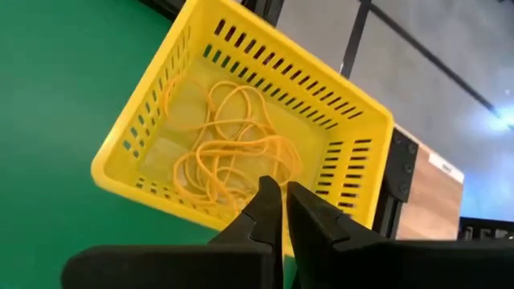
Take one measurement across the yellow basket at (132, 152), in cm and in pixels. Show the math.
Real size ≈ 11.6 cm
Edges: (211, 228), (313, 55)
Size in pixels = sqrt((313 - 211)^2 + (228 - 55)^2) = 201 px
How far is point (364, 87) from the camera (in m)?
1.467
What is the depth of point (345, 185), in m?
0.187
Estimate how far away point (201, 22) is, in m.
0.150
